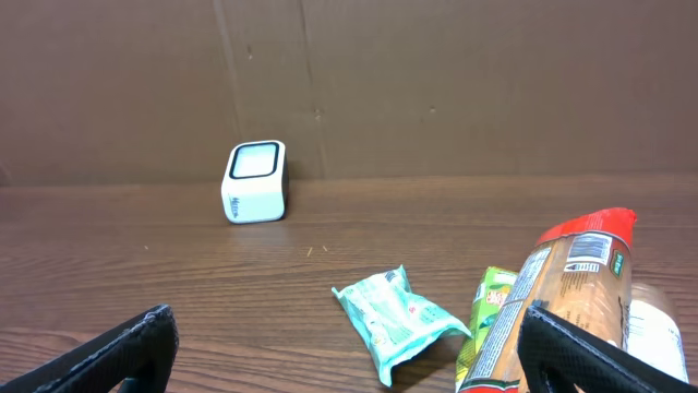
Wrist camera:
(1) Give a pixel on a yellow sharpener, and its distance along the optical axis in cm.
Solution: I can't see the yellow sharpener here.
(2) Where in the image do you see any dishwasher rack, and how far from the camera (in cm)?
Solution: I can't spot any dishwasher rack.
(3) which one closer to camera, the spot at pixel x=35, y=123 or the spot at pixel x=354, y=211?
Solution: The spot at pixel x=354, y=211 is closest.
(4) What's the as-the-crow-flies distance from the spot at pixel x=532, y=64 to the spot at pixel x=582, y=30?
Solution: The distance is about 7.3 cm.
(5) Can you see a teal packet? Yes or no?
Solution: Yes.
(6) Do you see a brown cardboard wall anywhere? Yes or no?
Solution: Yes.
